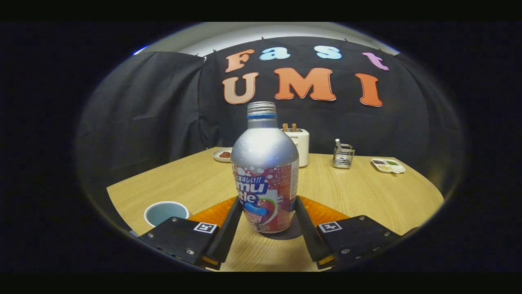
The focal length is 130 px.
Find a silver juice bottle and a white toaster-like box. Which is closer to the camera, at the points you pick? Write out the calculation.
Silver juice bottle: at (265, 172), depth ≈ 10.4 cm
White toaster-like box: at (299, 144), depth ≈ 49.6 cm
Comparison: 10.4 < 49.6
Closer: silver juice bottle
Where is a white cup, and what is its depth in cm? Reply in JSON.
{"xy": [166, 212], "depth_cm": 15.4}
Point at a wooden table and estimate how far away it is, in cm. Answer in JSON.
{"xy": [367, 196], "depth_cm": 28.9}
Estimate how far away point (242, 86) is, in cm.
74.7
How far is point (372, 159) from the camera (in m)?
0.531
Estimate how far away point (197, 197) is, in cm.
31.7
